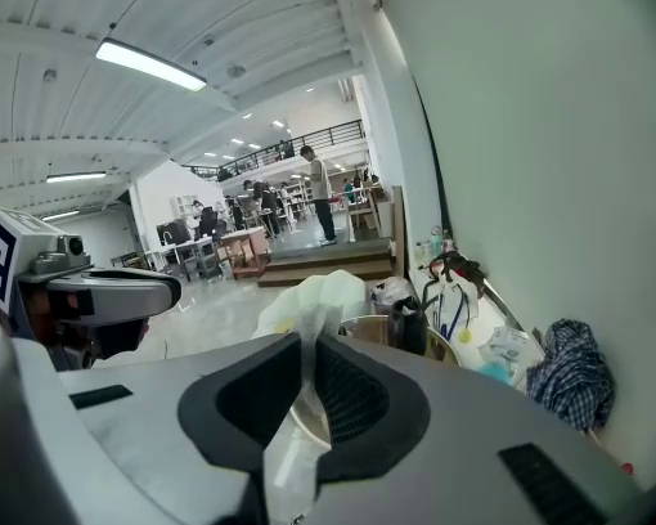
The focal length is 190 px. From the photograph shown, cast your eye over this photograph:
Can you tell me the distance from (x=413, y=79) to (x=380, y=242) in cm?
199.0

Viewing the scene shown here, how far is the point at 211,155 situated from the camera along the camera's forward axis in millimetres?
4335

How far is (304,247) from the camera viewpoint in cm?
312.9

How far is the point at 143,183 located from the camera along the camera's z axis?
3275 millimetres

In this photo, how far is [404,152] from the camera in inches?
49.48

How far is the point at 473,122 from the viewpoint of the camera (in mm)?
605

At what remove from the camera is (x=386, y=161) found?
7.215 ft

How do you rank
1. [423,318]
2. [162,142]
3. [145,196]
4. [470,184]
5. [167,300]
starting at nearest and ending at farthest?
[167,300] < [423,318] < [470,184] < [162,142] < [145,196]

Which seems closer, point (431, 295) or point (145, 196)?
point (431, 295)

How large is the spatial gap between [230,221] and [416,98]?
4558mm

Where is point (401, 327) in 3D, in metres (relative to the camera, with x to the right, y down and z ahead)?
(0.222, 0.196, 0.567)

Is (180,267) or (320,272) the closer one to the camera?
(320,272)

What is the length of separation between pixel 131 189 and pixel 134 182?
0.849ft

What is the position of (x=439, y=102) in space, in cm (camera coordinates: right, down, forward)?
(66.3, -88.8, 83.1)

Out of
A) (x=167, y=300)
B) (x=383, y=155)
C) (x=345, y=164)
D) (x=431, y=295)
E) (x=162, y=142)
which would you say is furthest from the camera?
(x=345, y=164)

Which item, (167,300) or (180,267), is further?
(180,267)

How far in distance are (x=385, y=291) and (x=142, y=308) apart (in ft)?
4.742

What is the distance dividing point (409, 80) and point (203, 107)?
114.32 inches

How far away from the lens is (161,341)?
1660mm

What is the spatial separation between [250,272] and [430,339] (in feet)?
9.302

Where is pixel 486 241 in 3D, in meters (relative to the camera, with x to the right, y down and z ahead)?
(0.753, -0.082, 0.796)

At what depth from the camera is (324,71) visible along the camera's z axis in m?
1.863

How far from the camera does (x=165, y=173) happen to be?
12.231 ft
